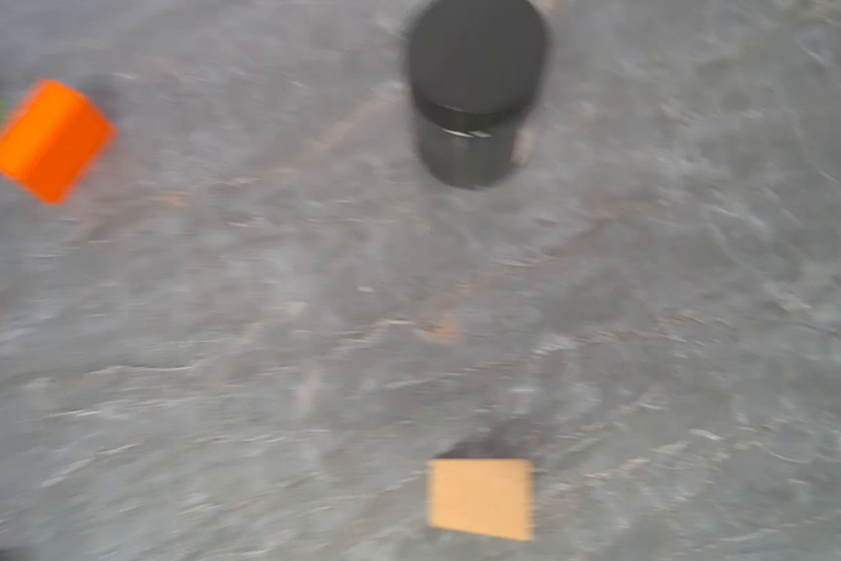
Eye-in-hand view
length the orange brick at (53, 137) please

2.4 inches.

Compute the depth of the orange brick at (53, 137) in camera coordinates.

11.2 inches.

